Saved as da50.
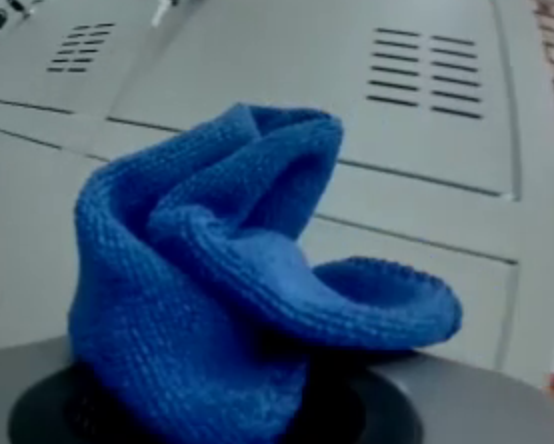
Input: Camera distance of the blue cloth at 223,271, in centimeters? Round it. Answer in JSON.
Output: {"value_cm": 6}
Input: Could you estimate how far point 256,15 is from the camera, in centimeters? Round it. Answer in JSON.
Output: {"value_cm": 19}
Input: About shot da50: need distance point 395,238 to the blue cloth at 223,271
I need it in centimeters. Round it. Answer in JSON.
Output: {"value_cm": 10}
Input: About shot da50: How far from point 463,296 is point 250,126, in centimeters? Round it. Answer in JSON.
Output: {"value_cm": 12}
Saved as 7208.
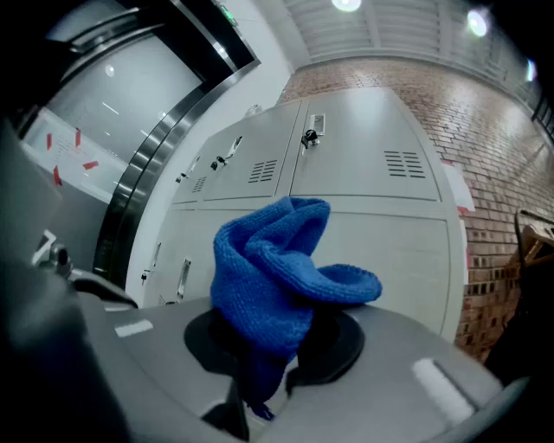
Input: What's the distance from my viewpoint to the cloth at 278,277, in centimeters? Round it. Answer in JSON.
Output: {"value_cm": 6}
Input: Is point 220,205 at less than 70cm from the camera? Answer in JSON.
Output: {"value": true}
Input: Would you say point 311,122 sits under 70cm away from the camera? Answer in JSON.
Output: {"value": true}
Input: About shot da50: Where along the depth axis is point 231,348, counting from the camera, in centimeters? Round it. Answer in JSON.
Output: {"value_cm": 7}
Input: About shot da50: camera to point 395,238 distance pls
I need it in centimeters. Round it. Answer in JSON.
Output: {"value_cm": 14}
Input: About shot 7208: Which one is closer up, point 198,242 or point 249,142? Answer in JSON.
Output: {"value": "point 198,242"}
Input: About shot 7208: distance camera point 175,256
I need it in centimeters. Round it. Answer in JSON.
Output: {"value_cm": 35}
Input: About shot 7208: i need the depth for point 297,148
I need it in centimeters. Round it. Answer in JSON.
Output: {"value_cm": 28}
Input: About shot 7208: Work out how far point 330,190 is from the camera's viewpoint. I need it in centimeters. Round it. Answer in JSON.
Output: {"value_cm": 21}
